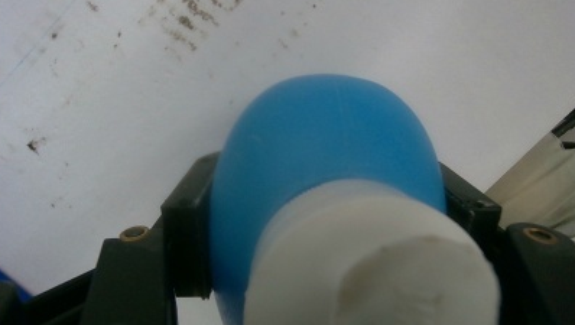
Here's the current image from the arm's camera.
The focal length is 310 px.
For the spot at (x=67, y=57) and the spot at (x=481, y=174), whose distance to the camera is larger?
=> spot at (x=481, y=174)
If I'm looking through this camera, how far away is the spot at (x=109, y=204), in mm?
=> 220
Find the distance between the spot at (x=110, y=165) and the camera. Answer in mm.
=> 216
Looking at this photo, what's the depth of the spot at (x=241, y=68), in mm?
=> 213
